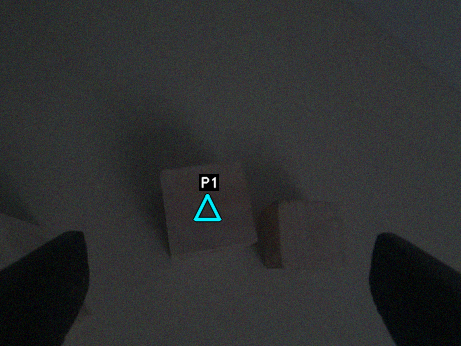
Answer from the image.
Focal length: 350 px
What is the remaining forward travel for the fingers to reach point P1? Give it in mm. 118 millimeters.
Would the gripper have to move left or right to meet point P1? Left.
